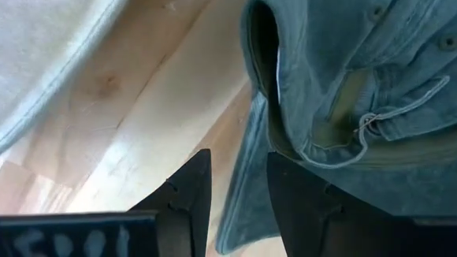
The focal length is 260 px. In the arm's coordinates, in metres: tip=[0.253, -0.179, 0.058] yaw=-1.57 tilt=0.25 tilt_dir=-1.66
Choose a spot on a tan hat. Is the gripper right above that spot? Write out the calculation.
Tan hat: pixel (13, 59)
Where the gripper would land: (243, 162)
Offset right in the picture ≈ -0.084 m
Offset up in the picture ≈ 0.044 m
Picture right, in the arm's axes = (cos(yaw), sin(yaw)) = (cos(-1.57), sin(-1.57)) = (0.001, -1.000)
Picture up, in the arm's axes = (-sin(yaw), cos(yaw)) = (1.000, 0.001)
Move = offset right × picture right + offset up × picture up = -0.084 × (0.001, -1.000) + 0.044 × (1.000, 0.001) = (0.044, 0.084) m
Target = tip + move = (0.253, -0.179) + (0.044, 0.084) = (0.297, -0.095) m
Length of the move = √(0.044² + 0.084²) = 0.095 m
Lined up (within 0.02 m)? 0.095 ≥ 0.02, so no
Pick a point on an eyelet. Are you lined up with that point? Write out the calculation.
Eyelet: pixel (449, 42)
Where the gripper would land: (243, 162)
Offset right in the picture ≈ 0.122 m
Offset up in the picture ≈ 0.045 m
Picture right, in the arm's axes = (cos(yaw), sin(yaw)) = (cos(-1.57), sin(-1.57)) = (0.001, -1.000)
Picture up, in the arm's axes = (-sin(yaw), cos(yaw)) = (1.000, 0.001)
Move = offset right × picture right + offset up × picture up = 0.122 × (0.001, -1.000) + 0.045 × (1.000, 0.001) = (0.045, -0.122) m
Target = tip + move = (0.253, -0.179) + (0.045, -0.122) = (0.298, -0.301) m
Length of the move = √(0.045² + (-0.122)²) = 0.130 m
Lined up (within 0.02 m)? 0.130 ≥ 0.02, so no
